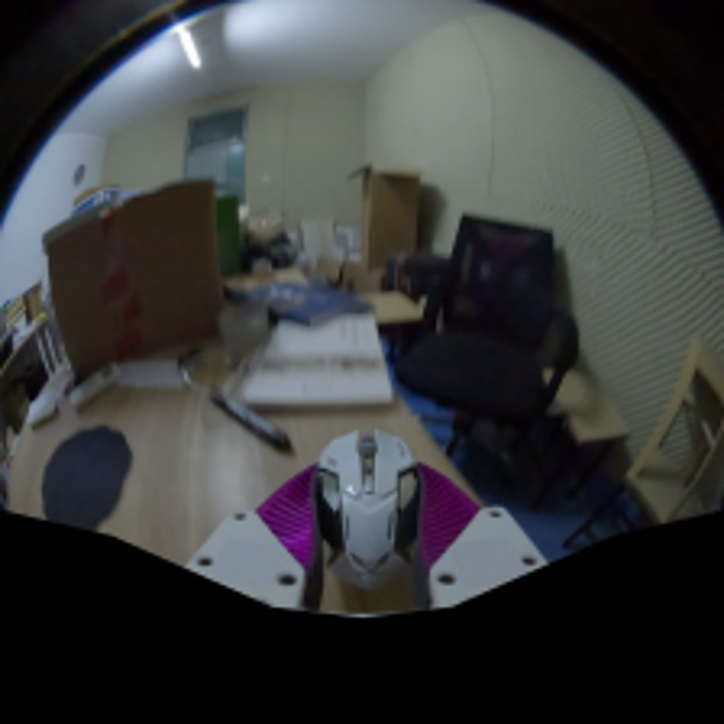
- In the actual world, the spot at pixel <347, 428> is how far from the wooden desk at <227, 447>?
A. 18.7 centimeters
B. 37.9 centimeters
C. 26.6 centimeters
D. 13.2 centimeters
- D.
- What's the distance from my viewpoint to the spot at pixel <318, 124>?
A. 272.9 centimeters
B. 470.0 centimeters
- A.
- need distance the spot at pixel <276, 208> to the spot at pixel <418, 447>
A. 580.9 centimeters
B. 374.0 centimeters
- B.
